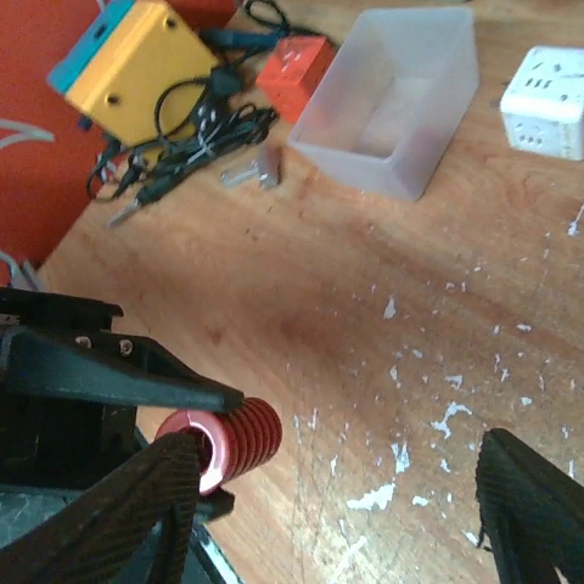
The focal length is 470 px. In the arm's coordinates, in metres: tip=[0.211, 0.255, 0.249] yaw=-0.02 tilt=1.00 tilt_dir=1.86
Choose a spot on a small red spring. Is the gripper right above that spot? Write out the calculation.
Small red spring: pixel (236, 441)
Going straight down, the gripper lands at: (513, 498)
Error right in the picture ≈ -0.061 m
Error up in the picture ≈ 0.012 m
Picture right, in the arm's axes = (cos(yaw), sin(yaw)) = (cos(-0.02), sin(-0.02)) = (1.000, -0.020)
Picture up, in the arm's axes = (-sin(yaw), cos(yaw)) = (0.020, 1.000)
Move = error right * picture right + error up * picture up = -0.061 * (1.000, -0.020) + 0.012 * (0.020, 1.000) = (-0.061, 0.013) m
New position = tip + move = (0.211, 0.255) + (-0.061, 0.013) = (0.150, 0.268) m
Distance to move = sqrt((-0.061)^2 + 0.013^2) = 0.062 m
Lined up (within 0.02 m)? 0.062 >= 0.02, so no
